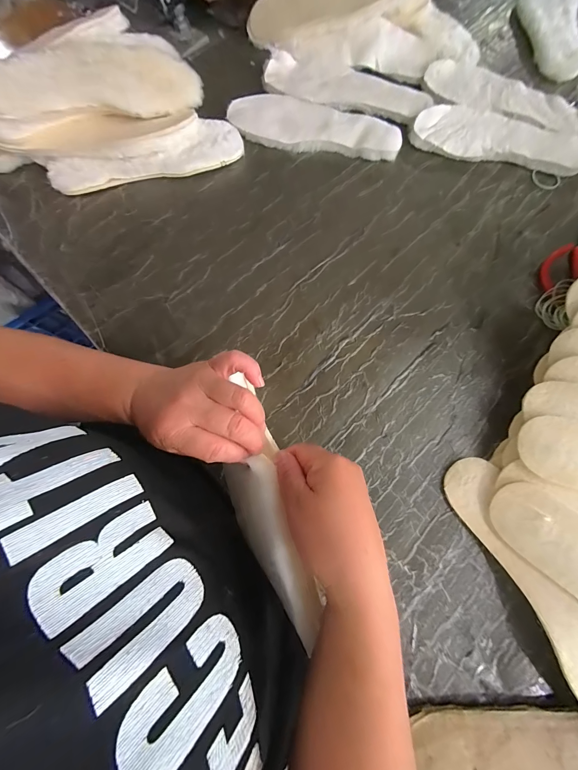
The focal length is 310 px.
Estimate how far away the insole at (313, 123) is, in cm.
49.6
